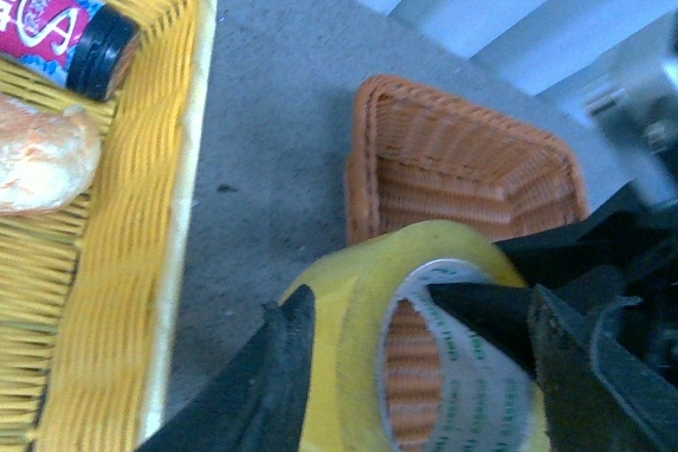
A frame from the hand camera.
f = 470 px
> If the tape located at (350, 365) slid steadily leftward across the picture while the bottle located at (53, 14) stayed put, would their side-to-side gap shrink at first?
Yes
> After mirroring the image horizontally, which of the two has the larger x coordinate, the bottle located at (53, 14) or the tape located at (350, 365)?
The bottle
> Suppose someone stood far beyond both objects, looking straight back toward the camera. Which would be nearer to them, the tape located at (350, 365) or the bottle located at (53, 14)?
The bottle
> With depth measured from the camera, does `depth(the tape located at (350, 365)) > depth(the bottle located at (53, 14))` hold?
No
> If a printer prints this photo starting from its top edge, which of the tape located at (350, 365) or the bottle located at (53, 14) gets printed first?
The bottle
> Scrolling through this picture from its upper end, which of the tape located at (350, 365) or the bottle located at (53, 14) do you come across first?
The bottle
